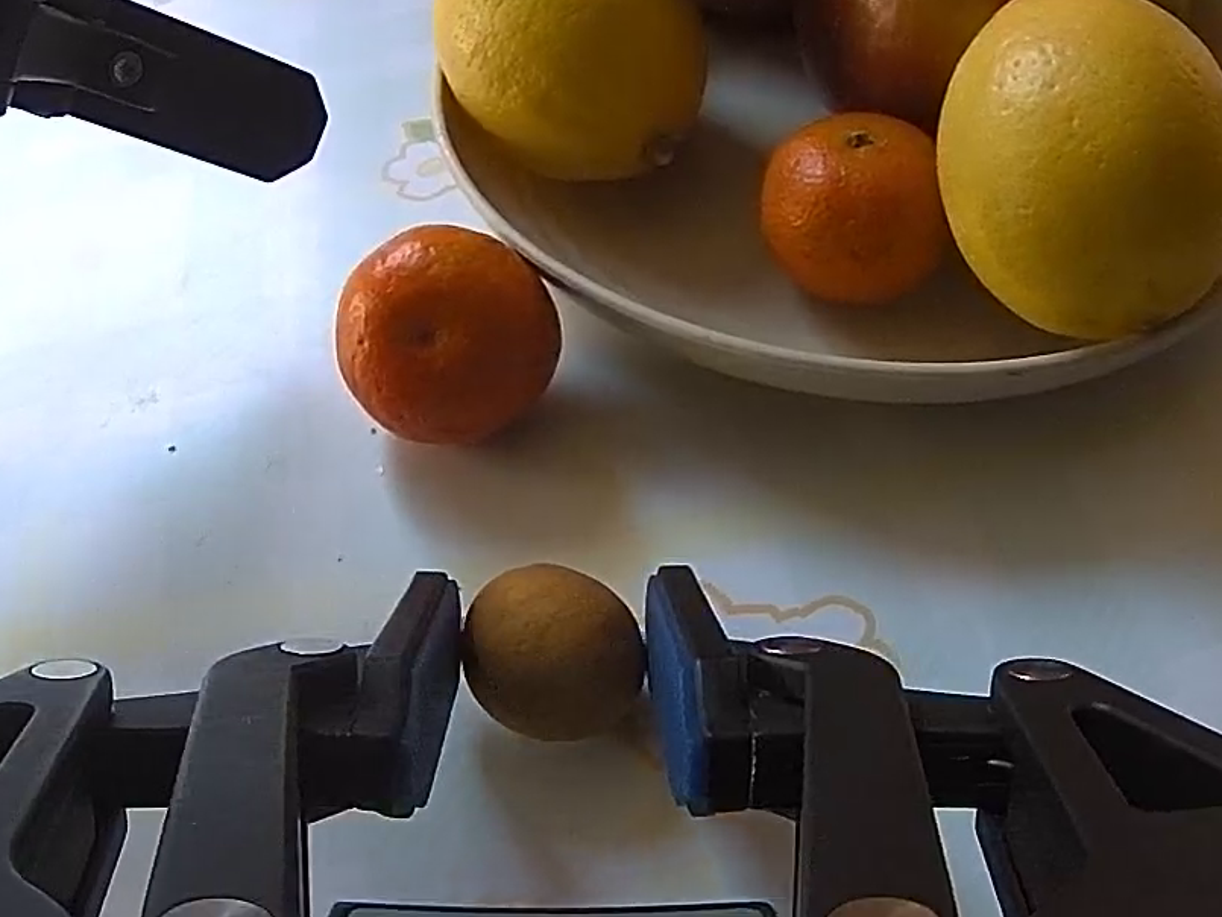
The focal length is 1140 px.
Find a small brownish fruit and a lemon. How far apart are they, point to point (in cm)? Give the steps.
Small brownish fruit: at (548, 642), depth ≈ 12.7 cm
Lemon: at (1089, 141), depth ≈ 15.4 cm
Gap in the image plane ≈ 10.3 cm
Depth gap = 15.4 − 12.7 = 2.7 cm
Total distance = √(gap in the image plane² + depth gap²) = √(10.3² + 2.7²) = 10.6 cm
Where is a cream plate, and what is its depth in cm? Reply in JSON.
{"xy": [667, 258], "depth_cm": 22.7}
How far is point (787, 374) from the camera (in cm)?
18.0
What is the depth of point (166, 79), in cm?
14.9
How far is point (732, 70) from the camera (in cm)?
26.9
